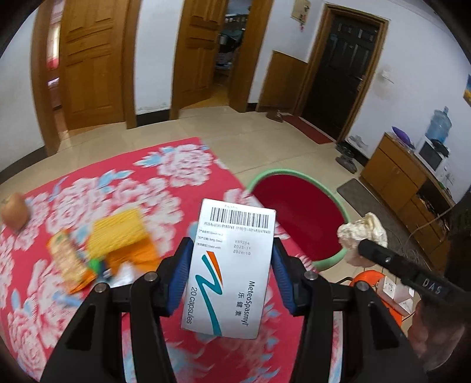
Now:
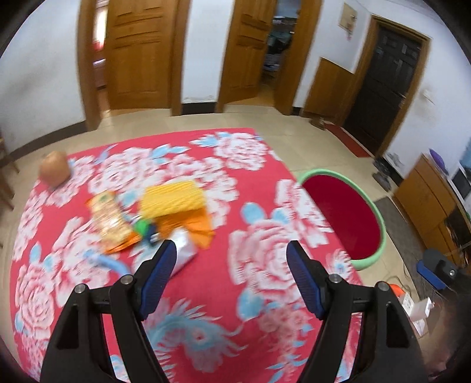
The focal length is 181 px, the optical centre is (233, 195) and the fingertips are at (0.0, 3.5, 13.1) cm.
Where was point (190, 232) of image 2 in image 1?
[136, 265]
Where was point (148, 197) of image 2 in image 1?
[94, 234]
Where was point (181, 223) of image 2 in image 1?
[127, 257]
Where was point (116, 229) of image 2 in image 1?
[73, 269]
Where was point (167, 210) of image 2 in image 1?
[111, 247]
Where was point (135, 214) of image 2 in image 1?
[87, 251]
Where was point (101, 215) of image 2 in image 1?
[59, 257]
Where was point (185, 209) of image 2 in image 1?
[126, 243]
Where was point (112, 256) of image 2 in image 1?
[76, 296]
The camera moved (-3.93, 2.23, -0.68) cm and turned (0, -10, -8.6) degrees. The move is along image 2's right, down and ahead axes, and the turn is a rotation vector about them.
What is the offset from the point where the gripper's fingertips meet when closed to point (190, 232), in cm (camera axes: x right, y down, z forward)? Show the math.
Same point in image 1: (136, 265)
Lens distortion: too large to triangulate
Estimated depth ≈ 20.8 cm
Right of the camera ≈ -5.1 cm
Down from the camera ≈ 4.5 cm
Offset = (right, down, depth) - fingertips = (-5.1, 4.5, 20.8) - (0.0, 3.5, 13.1) = (-5.1, 1.0, 7.7) cm
Between the fingers? no
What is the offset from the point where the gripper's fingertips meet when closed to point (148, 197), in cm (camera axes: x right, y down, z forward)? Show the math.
Same point in image 1: (94, 234)
Lens distortion: too large to triangulate
Estimated depth ≈ 20.9 cm
Right of the camera ≈ -10.6 cm
Down from the camera ≈ 0.3 cm
Offset = (right, down, depth) - fingertips = (-10.6, 0.3, 20.9) - (0.0, 3.5, 13.1) = (-10.6, -3.2, 7.8) cm
Between the fingers? no
